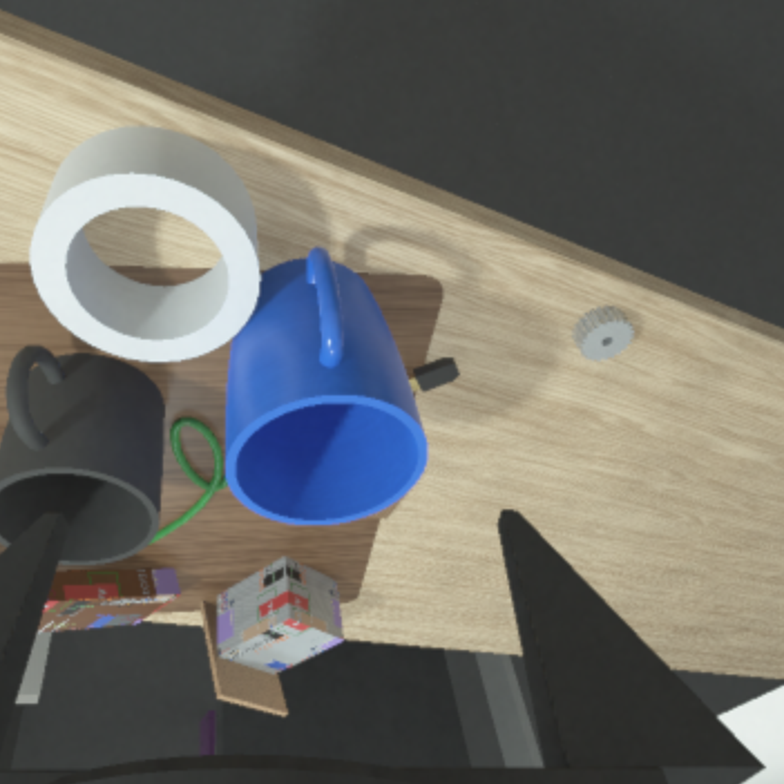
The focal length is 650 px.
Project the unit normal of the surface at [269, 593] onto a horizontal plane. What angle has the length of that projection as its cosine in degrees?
0

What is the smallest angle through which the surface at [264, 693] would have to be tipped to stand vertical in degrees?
14

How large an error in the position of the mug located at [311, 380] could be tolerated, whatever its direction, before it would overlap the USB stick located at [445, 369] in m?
0.041

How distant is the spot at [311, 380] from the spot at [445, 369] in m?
0.169

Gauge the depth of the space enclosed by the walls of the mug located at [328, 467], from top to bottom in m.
0.117

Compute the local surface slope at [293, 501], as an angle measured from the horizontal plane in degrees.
90

